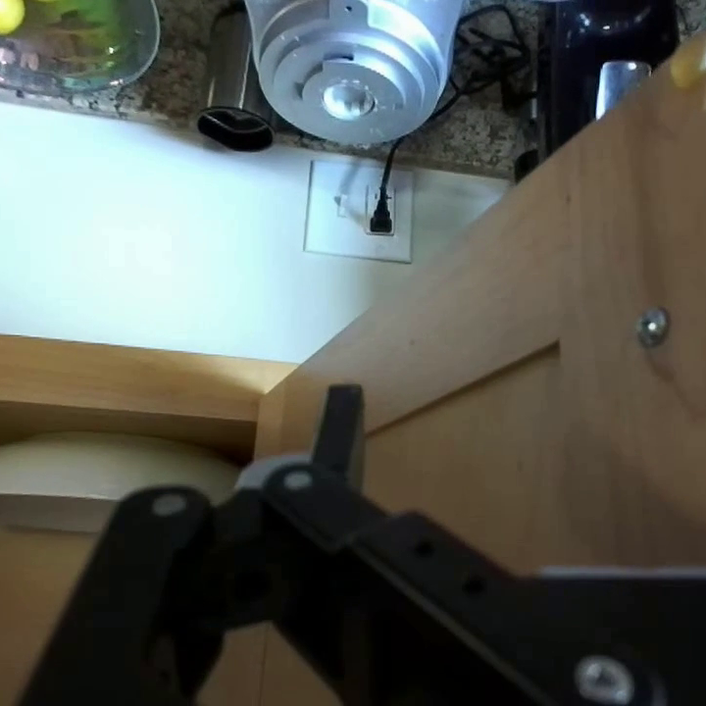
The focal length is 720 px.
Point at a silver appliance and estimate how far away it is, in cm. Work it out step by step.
Location: (355, 55)
Opposite edges: (258, 71), (448, 71)
Size in pixels = 448 - 258 = 190 px
True size: about 17.9 cm
Depth = focal length * true size / size in pixels = 720 * 17.9 / 190 = 67.8 cm
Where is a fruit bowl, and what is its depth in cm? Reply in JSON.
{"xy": [80, 47], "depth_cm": 72.3}
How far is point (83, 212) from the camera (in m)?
0.794
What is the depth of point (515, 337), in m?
0.194
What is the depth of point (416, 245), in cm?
86.8
